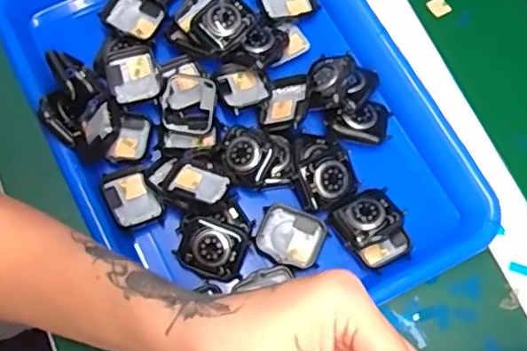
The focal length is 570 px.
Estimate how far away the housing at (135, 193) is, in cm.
40.0
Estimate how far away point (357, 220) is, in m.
0.373
